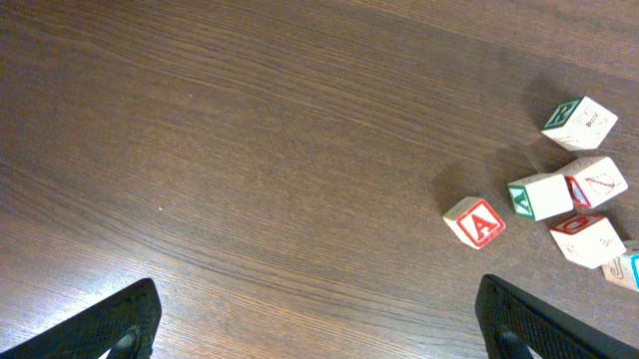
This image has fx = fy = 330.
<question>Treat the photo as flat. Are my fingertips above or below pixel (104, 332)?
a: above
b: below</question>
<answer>a</answer>
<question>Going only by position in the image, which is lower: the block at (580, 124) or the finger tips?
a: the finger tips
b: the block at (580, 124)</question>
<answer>a</answer>
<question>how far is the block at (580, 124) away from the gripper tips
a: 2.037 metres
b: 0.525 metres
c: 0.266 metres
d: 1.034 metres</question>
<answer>c</answer>
